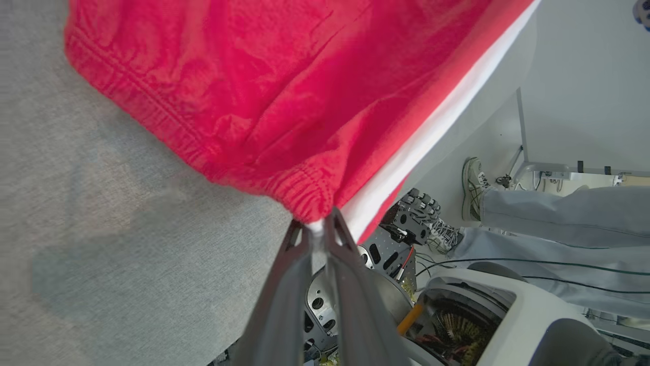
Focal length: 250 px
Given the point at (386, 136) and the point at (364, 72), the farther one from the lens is the point at (364, 72).
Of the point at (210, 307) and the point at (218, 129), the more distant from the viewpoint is the point at (210, 307).
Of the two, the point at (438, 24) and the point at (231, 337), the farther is the point at (231, 337).
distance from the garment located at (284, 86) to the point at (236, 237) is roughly 0.119m
